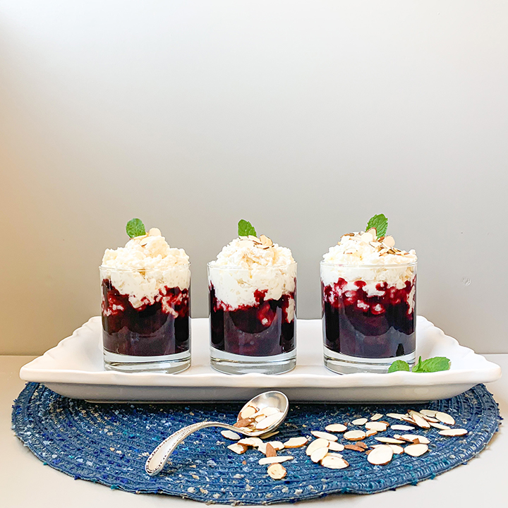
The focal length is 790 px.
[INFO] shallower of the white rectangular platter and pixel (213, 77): the white rectangular platter
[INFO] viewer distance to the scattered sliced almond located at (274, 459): 53.5 centimetres
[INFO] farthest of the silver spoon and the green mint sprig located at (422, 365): the green mint sprig
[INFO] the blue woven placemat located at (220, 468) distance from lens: 52.7 centimetres
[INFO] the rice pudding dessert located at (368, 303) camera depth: 65.3 centimetres
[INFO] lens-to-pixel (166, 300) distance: 66.3 centimetres
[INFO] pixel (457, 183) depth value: 80.2 centimetres
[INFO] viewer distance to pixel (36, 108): 80.4 centimetres
